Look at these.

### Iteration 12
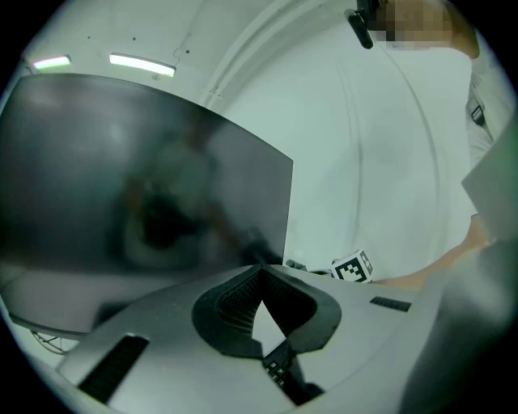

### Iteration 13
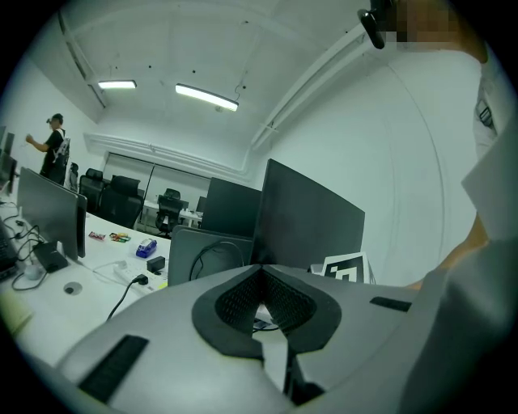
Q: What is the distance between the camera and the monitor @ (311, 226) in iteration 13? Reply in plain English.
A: The range from the camera to the monitor @ (311, 226) in iteration 13 is 313 mm.
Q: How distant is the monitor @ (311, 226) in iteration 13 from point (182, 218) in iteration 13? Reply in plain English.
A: A string stretched from point (182, 218) in iteration 13 to the monitor @ (311, 226) in iteration 13 would measure 3220 mm.
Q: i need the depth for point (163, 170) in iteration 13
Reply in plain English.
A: The photo places point (163, 170) in iteration 13 at a depth of 2922 mm.
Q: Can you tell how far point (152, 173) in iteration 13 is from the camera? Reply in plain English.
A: Point (152, 173) in iteration 13 lies at roughly 2799 mm from the camera.
